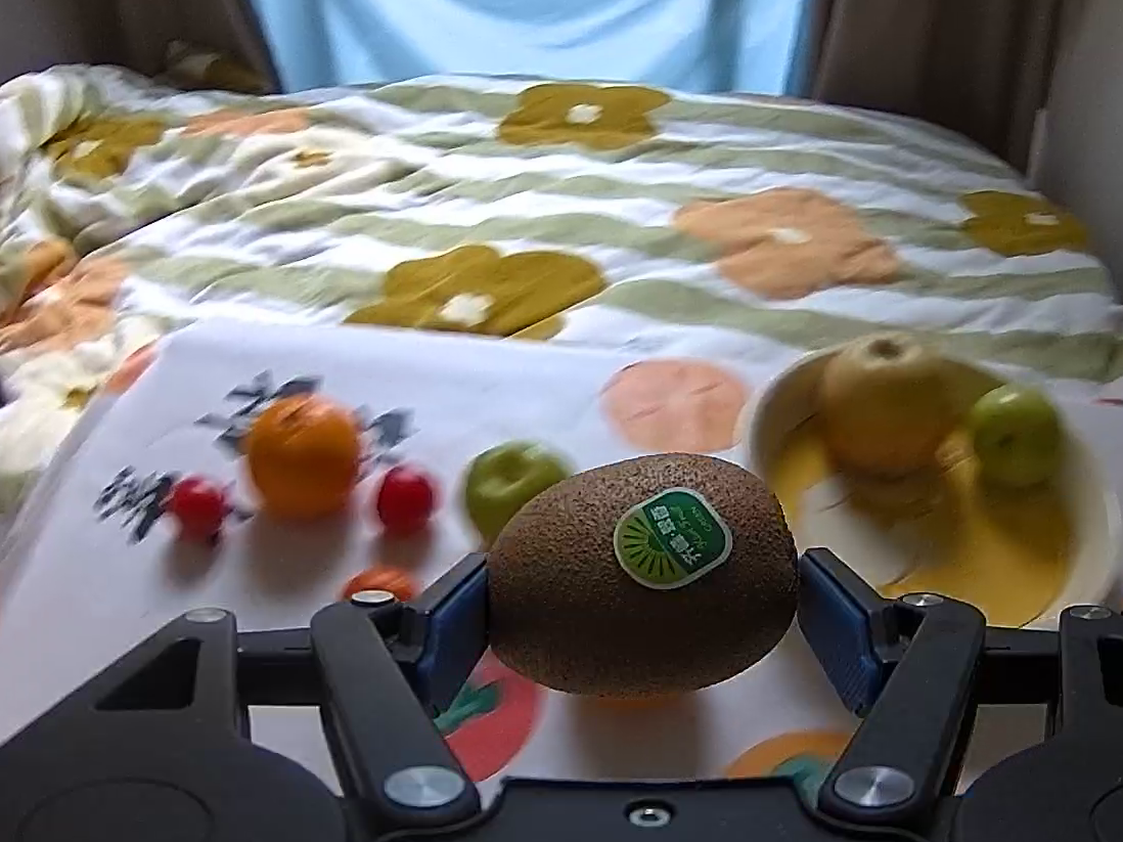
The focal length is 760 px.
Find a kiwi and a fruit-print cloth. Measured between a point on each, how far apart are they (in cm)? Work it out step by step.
Kiwi: pixel (586, 624), depth ~ 12.7 cm
Fruit-print cloth: pixel (46, 602), depth ~ 27.9 cm
Offset in the image plane ~ 29.4 cm
Depth offset = 27.9 - 12.7 = 15.2 cm
Total distance = sqrt(offset in the image plane**2 + depth offset**2) = sqrt(29.4**2 + 15.2**2) = 33.1 cm
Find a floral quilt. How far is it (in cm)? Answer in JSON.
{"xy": [91, 213], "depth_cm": 88.4}
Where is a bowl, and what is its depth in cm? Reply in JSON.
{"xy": [784, 402], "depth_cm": 39.2}
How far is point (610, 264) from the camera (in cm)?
86.8
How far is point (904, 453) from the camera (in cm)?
36.0
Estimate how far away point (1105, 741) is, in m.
0.062
